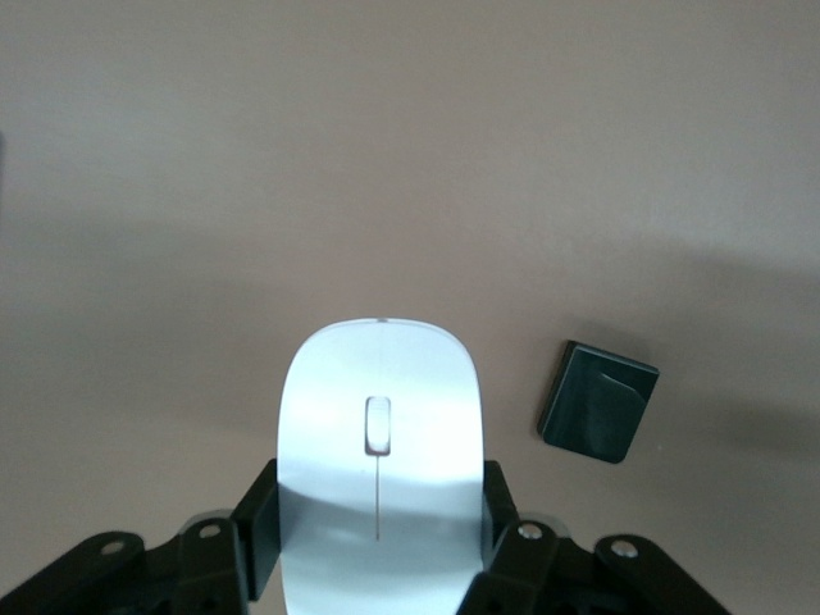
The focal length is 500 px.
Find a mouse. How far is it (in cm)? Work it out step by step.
Location: (379, 441)
Edges: (278, 466), (482, 466)
Apparent size = 482 - 278 = 204 px
True size: about 5.7 cm
Distance from the camera = focal length * true size / apparent size = 500 * 5.7 / 204 = 14.0 cm
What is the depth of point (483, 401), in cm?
39.8
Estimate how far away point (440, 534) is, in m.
0.138
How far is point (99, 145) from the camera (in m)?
0.364
